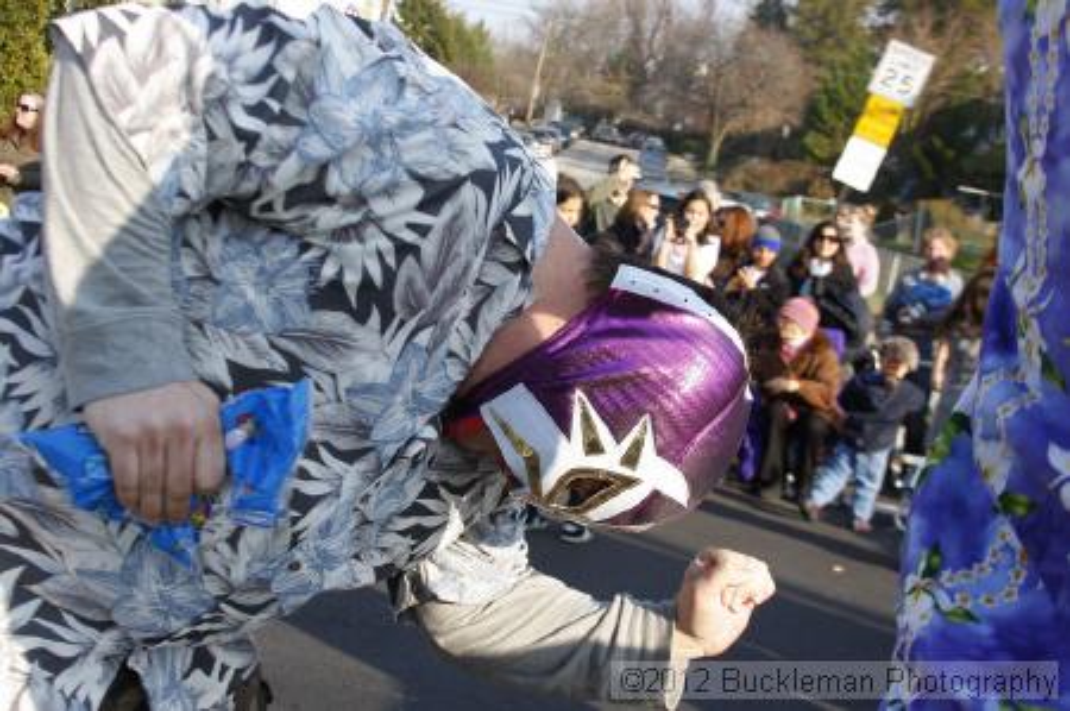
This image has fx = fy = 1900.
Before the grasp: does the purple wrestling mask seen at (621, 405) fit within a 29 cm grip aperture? yes
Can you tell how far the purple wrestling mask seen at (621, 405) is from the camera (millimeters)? 1738 mm
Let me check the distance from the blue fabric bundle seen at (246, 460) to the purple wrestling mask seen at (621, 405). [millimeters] 343 mm
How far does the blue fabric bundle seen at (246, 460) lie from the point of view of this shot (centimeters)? 167.2 cm
